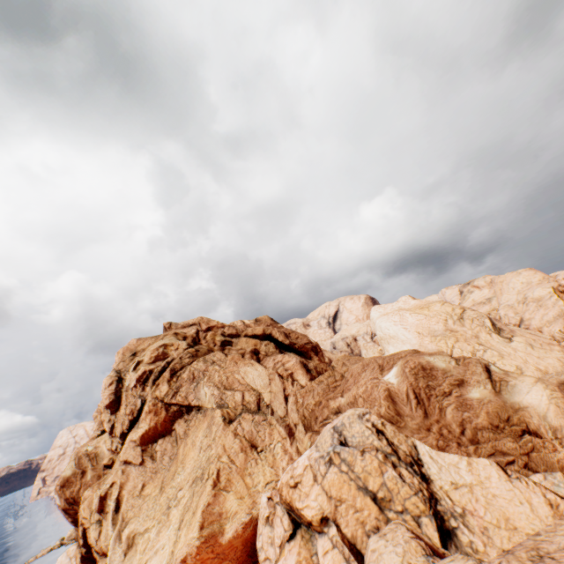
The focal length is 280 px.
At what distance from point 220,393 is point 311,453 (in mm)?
11986

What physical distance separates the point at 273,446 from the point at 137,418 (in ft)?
48.0

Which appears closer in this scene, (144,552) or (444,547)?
(444,547)

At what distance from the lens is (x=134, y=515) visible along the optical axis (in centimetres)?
2367

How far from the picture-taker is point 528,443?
20.7 metres

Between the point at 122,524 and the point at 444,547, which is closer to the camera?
the point at 444,547

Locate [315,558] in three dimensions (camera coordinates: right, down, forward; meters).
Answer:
(2.17, 18.12, 18.50)

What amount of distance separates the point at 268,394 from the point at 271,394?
43cm

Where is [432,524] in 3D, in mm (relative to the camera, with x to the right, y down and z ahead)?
(9457, 15282, 17750)

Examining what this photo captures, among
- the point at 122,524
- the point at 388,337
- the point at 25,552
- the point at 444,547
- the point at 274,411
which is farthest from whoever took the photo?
the point at 25,552

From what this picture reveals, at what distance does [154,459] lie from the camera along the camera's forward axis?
88.8ft

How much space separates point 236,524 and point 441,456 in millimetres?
16729

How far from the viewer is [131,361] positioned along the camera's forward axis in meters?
34.3

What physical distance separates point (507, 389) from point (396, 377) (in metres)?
8.68

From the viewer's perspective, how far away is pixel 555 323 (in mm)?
50594

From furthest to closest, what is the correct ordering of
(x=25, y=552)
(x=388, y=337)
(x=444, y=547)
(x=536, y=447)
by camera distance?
(x=25, y=552), (x=388, y=337), (x=536, y=447), (x=444, y=547)

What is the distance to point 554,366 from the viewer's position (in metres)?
26.7

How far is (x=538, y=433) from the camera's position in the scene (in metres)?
20.9

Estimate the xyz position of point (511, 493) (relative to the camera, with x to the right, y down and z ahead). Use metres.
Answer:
(15.23, 14.00, 18.70)

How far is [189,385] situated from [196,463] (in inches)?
309

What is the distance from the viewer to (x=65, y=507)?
37.7 m

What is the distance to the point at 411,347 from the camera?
34.2 meters
